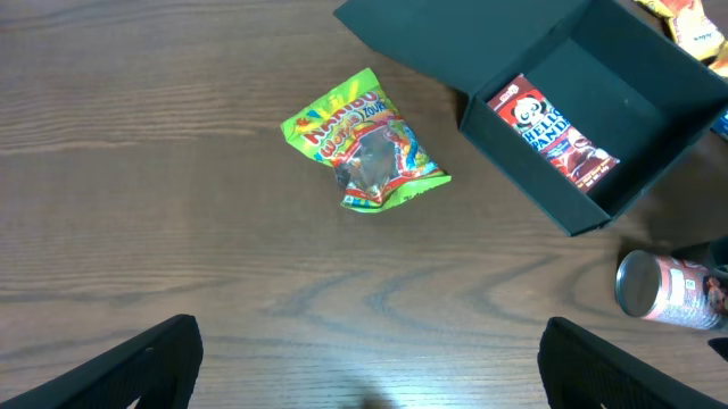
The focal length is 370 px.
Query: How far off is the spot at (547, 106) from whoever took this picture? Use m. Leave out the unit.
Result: 0.39
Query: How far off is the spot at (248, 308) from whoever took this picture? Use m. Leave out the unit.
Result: 0.42
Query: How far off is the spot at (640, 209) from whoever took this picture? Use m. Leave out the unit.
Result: 0.42
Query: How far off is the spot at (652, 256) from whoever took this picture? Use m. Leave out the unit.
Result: 0.36
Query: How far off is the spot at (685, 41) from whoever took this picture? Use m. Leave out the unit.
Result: 0.44
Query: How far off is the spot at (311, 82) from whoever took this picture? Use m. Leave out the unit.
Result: 0.48
